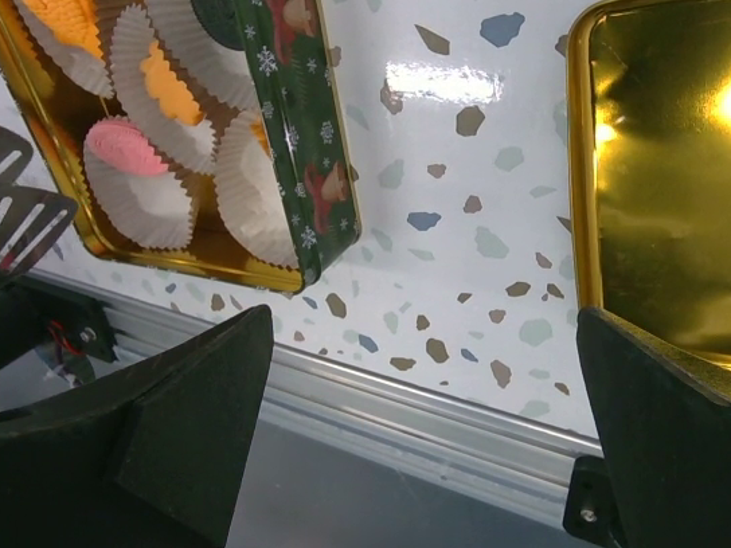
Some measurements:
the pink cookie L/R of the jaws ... left
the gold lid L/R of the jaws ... right
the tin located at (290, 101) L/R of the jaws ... left
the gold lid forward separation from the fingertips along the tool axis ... 8 cm
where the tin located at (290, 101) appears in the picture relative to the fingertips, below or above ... above
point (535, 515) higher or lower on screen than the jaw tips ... lower
